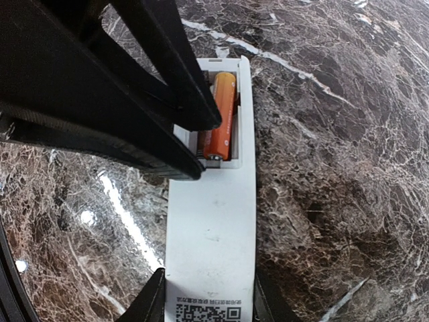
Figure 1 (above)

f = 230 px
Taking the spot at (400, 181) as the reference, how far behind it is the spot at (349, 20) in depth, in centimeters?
Close to 3.6 cm.
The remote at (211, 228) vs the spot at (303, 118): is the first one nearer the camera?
Yep
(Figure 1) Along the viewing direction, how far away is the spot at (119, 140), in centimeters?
That's 5.0 cm.
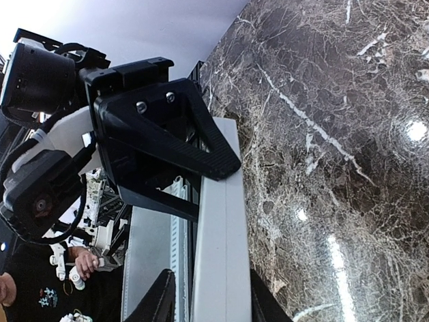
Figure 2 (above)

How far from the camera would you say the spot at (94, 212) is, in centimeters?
Its depth is about 304.1 cm.
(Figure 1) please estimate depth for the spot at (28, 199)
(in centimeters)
12.4 cm.
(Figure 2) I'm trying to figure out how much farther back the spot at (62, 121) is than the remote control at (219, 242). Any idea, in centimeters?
About 4.4 cm.
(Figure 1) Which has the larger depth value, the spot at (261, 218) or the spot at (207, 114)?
The spot at (261, 218) is further.
